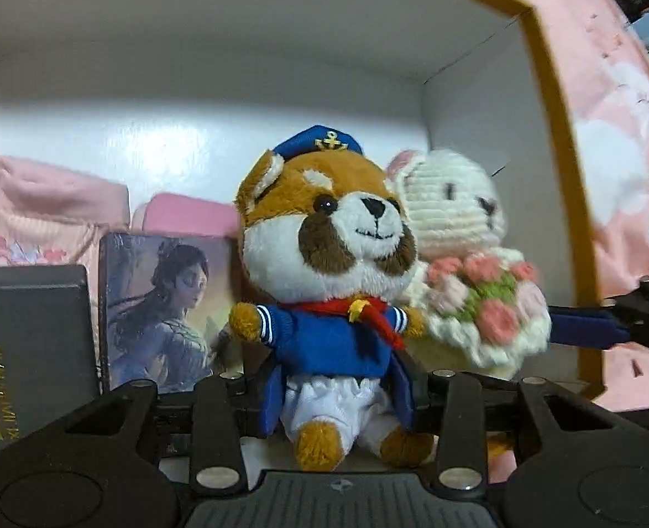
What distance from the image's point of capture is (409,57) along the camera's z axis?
0.25 m

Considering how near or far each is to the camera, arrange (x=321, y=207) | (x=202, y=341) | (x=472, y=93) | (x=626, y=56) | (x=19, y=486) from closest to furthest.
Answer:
(x=19, y=486), (x=321, y=207), (x=202, y=341), (x=472, y=93), (x=626, y=56)

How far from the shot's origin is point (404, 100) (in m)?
0.28

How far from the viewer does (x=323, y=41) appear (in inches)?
8.87

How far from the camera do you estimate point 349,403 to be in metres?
0.12

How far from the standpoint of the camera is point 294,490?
0.06 meters

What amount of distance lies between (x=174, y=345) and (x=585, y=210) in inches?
7.81

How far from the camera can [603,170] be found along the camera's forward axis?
29.2 centimetres

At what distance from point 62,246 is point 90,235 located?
14 millimetres

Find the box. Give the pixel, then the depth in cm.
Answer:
[554, 123], 18.7 cm

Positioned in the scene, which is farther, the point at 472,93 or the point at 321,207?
the point at 472,93

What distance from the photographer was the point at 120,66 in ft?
0.62

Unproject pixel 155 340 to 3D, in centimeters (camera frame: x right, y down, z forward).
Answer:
(-6.2, 2.8, 14.2)

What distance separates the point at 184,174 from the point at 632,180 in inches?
14.35

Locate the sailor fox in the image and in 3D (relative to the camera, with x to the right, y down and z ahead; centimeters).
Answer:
(333, 278), at (0.3, 0.4, 12.5)

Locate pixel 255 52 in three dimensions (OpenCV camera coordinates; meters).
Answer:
(-0.043, -0.129, 0.227)

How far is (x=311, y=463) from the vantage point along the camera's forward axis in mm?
110

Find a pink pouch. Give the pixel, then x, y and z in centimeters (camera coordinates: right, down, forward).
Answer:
(35, 211), at (-12.3, -2.2, 14.2)

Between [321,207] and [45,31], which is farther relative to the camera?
[45,31]

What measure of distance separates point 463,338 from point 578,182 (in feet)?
0.34

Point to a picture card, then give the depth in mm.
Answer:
[162,311], 145 mm
